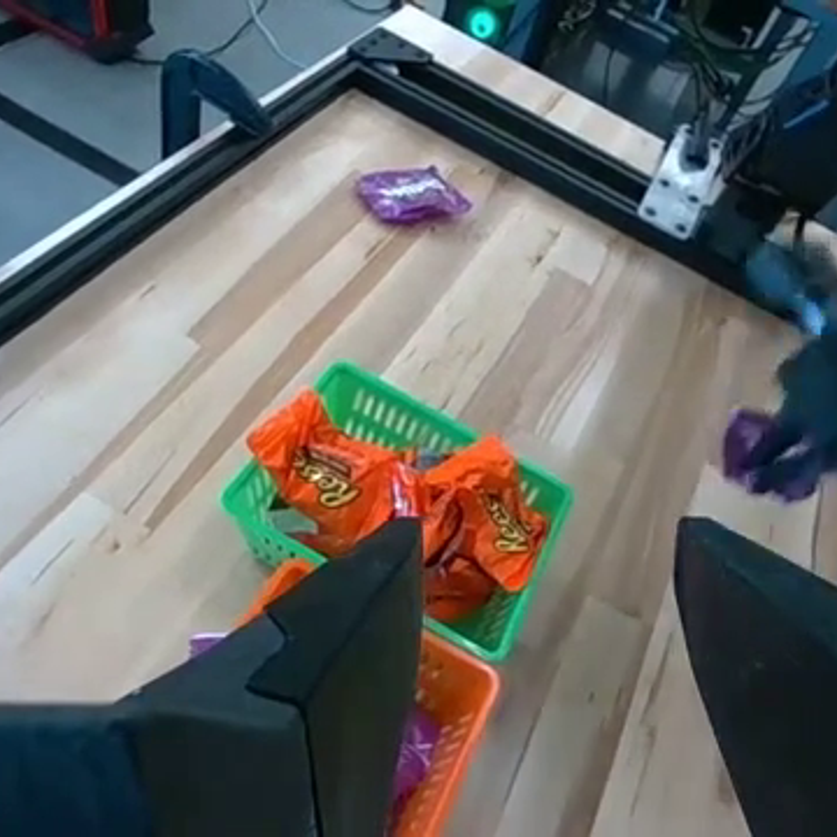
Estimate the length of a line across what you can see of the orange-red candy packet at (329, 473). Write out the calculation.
Physical size ≈ 5.2 cm
Edges: (287, 502), (374, 444)
Size in the image = sqrt((374 - 287)^2 + (502 - 444)^2) = 105 px
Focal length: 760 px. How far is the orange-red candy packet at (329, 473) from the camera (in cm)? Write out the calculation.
Distance = focal length * physical size / size in the image = 760 * 5.2 / 105 = 37.6 cm
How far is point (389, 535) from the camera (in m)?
0.098
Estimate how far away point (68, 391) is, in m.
0.421
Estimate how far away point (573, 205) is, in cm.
67.1
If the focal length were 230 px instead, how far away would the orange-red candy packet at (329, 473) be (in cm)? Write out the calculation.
Distance = focal length * physical size / size in the image = 230 * 5.2 / 105 = 11.4 cm
